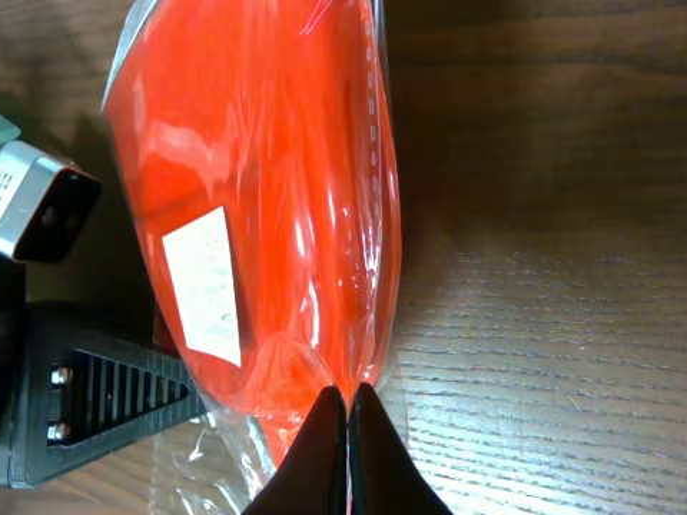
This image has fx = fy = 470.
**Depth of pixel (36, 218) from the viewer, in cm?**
Pixel (36, 218) sits about 15.7 cm away.

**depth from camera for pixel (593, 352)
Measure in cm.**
Its depth is about 14.9 cm.

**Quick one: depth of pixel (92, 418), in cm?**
Approximately 17.2 cm.

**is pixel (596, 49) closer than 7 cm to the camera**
No

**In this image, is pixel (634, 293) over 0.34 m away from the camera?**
No

